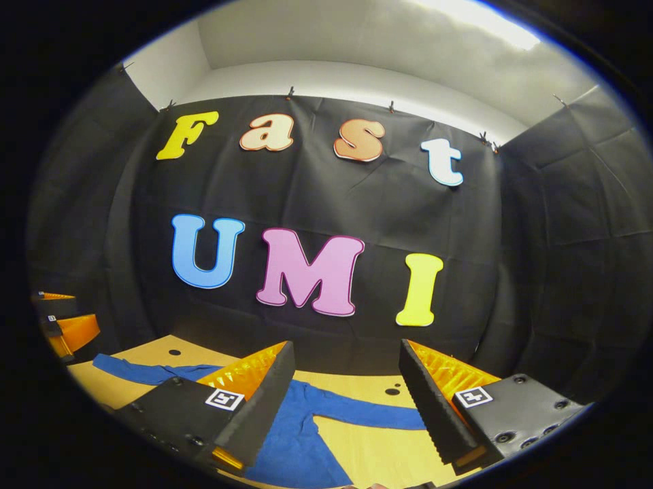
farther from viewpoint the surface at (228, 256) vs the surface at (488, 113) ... the surface at (488, 113)
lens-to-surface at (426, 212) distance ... 75.5 cm
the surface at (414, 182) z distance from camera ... 76.8 cm
